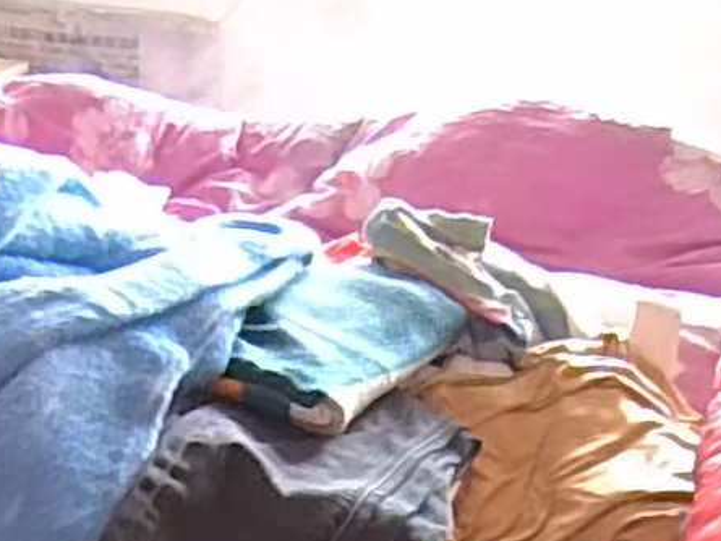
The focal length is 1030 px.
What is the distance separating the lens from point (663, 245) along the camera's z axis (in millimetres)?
1248

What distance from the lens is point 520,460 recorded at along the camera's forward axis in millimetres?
811

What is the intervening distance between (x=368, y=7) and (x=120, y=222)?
205.5 cm

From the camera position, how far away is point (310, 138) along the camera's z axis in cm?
144.4

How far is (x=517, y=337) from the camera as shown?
2.897 ft

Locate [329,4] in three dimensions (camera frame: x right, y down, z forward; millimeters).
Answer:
(-91, -675, 2782)

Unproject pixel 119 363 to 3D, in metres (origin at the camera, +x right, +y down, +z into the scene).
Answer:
(-0.157, 0.061, 0.651)

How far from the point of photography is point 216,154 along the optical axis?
1.434 m

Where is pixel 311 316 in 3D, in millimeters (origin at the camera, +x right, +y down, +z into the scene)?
(-41, 39, 822)

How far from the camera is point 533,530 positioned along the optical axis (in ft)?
2.481

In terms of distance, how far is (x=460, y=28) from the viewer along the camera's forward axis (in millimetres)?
2820

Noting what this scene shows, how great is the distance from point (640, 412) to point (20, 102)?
93.6 centimetres

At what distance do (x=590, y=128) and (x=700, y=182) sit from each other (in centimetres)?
14.6

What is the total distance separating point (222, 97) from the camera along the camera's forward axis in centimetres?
285.5

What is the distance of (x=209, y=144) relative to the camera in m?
1.443
